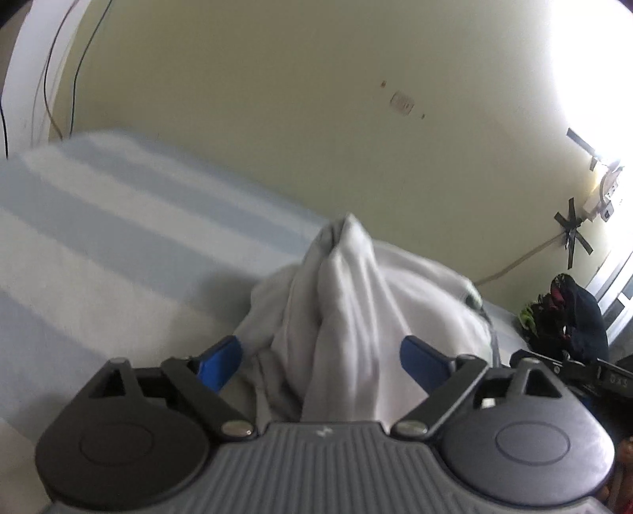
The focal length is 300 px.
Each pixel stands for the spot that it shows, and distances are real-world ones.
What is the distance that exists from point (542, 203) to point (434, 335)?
492mm

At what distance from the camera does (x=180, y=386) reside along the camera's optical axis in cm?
7.5

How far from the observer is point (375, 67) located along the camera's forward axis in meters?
0.327

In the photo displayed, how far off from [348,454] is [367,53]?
0.427 m

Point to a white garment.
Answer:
(348, 301)

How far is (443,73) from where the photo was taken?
328mm

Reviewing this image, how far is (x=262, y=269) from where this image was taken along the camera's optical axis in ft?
0.847

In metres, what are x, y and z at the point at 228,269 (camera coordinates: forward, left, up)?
(0.235, 0.078, 0.002)

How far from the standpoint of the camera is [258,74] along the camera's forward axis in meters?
0.325

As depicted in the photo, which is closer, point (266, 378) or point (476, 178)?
point (266, 378)

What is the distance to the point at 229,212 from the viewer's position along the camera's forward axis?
1.013 feet

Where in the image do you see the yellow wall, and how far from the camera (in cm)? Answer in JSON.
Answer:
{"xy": [317, 119], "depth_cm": 36.7}

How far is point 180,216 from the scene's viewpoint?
25.8 cm

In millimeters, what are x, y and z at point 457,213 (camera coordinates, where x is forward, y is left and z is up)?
(455, -226, 98)

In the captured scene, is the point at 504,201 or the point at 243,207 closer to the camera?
the point at 243,207

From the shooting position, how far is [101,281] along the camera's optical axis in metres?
0.154

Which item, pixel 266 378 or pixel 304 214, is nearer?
pixel 266 378

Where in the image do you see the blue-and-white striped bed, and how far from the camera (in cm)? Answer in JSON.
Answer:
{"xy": [99, 245], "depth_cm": 17.4}

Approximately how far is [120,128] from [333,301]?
44.9 centimetres

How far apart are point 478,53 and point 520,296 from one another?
512 mm
